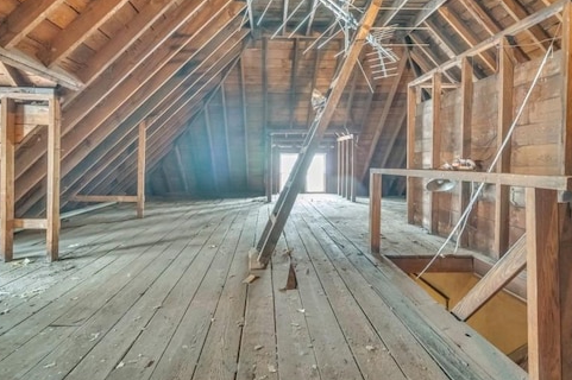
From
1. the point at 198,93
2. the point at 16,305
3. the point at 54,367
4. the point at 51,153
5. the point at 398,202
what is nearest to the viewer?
the point at 54,367

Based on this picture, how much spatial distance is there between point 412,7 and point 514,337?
4.01 m

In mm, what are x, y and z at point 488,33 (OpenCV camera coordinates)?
(2350, -1825, 3702)

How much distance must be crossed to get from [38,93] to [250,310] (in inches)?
98.0

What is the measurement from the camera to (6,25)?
1.92 metres

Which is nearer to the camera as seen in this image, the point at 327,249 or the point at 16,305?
the point at 16,305

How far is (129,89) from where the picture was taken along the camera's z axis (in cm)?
342

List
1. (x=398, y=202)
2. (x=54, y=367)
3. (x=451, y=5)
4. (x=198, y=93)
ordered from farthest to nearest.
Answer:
(x=398, y=202)
(x=198, y=93)
(x=451, y=5)
(x=54, y=367)

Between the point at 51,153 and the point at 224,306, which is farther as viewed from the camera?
the point at 51,153

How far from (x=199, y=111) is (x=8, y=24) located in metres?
5.06

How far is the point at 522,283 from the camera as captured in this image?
2.74 metres

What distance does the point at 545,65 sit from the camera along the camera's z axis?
2.58 meters

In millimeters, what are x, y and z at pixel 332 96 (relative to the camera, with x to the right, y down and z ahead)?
(385, -783, 2685)

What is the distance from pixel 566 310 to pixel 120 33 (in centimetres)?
327

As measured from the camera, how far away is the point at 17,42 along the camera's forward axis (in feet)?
6.45

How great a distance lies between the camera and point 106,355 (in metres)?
1.52

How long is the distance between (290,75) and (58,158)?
14.7ft

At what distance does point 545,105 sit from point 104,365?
3.38 metres

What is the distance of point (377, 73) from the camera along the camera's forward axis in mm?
6423

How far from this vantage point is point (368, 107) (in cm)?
713

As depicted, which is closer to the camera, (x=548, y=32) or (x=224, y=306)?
(x=224, y=306)

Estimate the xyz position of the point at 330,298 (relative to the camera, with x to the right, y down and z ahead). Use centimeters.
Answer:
(28, 70, 217)

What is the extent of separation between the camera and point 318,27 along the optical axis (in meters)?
5.18
